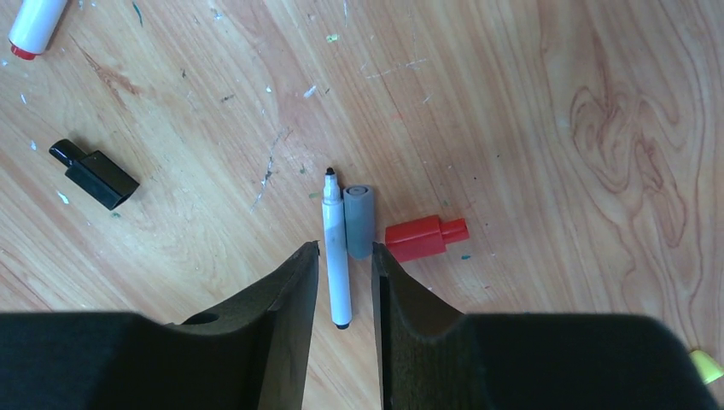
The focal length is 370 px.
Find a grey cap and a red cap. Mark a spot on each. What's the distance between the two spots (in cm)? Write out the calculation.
Grey cap: pixel (359, 220), depth ≈ 15.4 cm
Red cap: pixel (424, 237), depth ≈ 15.0 cm
Difference in the image plane ≈ 2.7 cm
Depth difference = 15.4 - 15.0 = 0.4 cm
Distance = sqrt(difference in the image plane^2 + depth difference^2) = sqrt(2.7^2 + 0.4^2) = 2.7 cm
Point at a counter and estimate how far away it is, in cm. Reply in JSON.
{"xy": [555, 129], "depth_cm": 13.5}
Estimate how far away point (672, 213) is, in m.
0.14
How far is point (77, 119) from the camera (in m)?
0.15
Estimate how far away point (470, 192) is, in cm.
15.0
